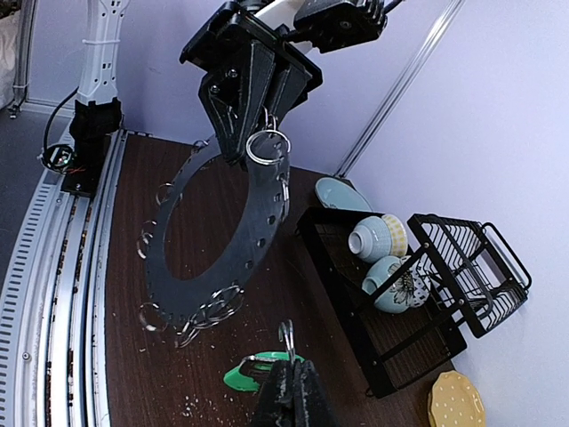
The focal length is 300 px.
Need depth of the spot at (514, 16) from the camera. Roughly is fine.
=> Depth: 51 cm.
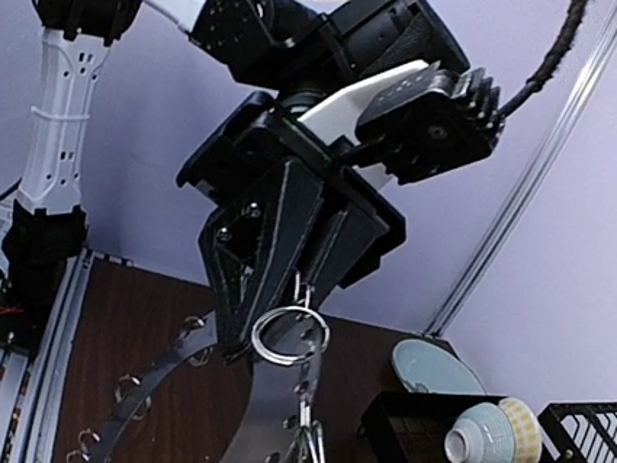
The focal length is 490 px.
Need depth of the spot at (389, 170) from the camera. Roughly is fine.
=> Depth: 20 cm.
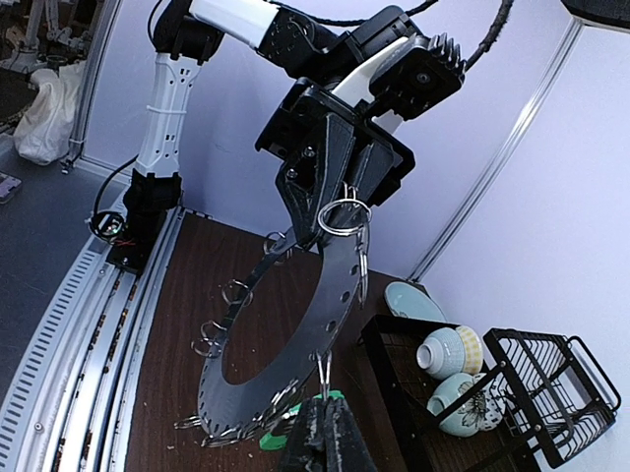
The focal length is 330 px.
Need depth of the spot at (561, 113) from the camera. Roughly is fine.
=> Depth: 66 cm.
